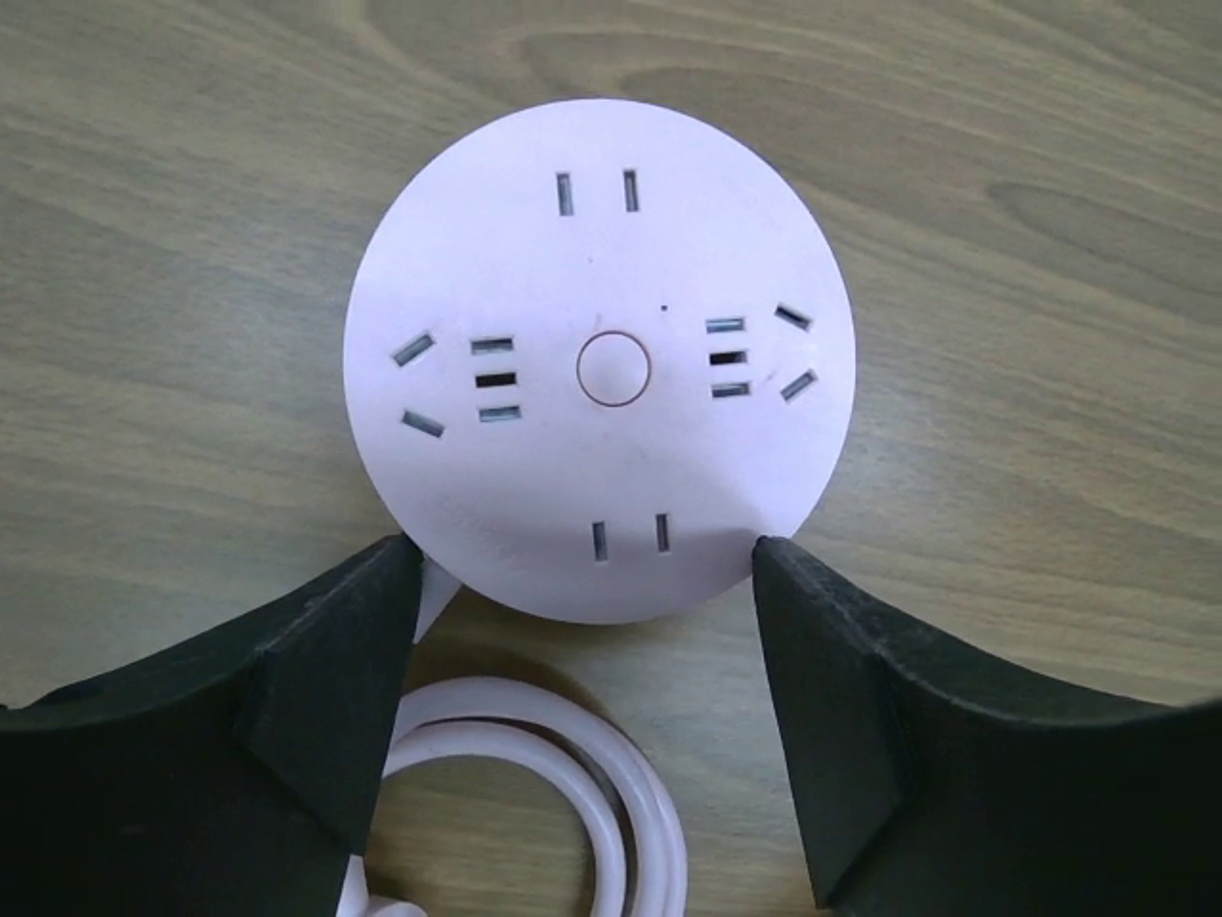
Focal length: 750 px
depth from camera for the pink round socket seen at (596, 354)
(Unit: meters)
0.137 m.
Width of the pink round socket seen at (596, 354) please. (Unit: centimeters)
9.6 cm.
